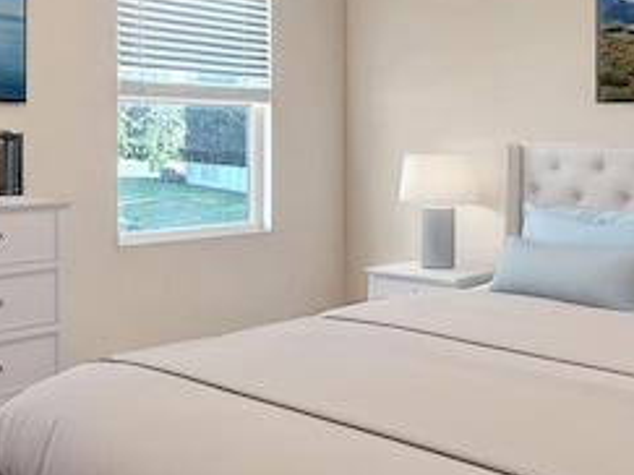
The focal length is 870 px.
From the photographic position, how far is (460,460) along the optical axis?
1753 millimetres

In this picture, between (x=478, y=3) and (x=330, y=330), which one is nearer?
(x=330, y=330)

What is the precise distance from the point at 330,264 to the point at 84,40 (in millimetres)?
1892

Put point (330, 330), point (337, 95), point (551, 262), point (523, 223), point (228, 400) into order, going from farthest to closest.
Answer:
point (337, 95) > point (523, 223) > point (551, 262) > point (330, 330) > point (228, 400)

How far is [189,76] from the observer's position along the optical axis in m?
4.43

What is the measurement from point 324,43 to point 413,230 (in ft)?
3.92

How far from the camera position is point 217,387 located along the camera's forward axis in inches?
89.9

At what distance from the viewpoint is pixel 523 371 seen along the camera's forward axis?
7.48 ft

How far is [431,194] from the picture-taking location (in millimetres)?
4172

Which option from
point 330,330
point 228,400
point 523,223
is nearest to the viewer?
point 228,400

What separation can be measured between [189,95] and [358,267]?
1448mm

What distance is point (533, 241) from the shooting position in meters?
3.53

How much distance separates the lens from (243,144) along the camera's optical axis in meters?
4.77

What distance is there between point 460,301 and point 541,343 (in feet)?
2.16

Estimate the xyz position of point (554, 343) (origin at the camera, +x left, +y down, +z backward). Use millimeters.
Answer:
(-717, 314, -2579)

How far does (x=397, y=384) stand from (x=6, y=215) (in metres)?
1.94

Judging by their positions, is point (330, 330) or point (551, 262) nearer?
point (330, 330)

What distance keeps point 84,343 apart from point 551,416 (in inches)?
106

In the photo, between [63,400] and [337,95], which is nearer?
[63,400]

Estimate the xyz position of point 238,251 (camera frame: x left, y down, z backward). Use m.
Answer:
(0.40, 0.06, -4.68)

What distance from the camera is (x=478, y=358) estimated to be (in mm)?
2429

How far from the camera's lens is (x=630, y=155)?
368 cm

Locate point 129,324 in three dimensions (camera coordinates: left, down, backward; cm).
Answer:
(87, 40, -429)
